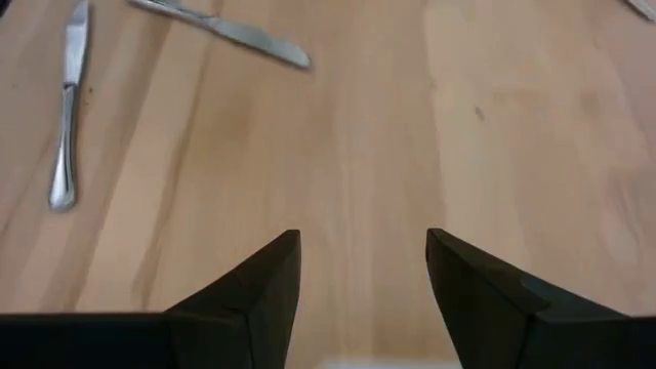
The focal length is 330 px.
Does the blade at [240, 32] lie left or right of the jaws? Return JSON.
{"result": "left"}
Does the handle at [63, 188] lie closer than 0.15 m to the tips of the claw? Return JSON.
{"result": false}
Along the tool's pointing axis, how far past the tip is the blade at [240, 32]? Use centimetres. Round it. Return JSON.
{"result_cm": 24}
